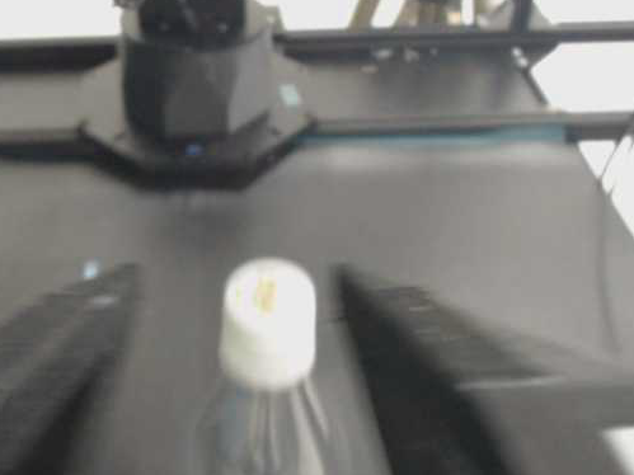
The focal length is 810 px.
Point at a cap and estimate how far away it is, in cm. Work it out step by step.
Pixel: (269, 300)
Edges: (223, 323), (314, 326)
Span in the image = √((314 − 223)² + (326 − 323)²) = 91 px
Physical span ≈ 2.7 cm
Distance = focal length × physical span / span in the image = 810 × 2.7 / 91 = 24.0 cm
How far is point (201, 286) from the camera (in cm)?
52.4
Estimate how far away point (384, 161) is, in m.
0.634
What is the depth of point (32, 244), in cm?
56.0
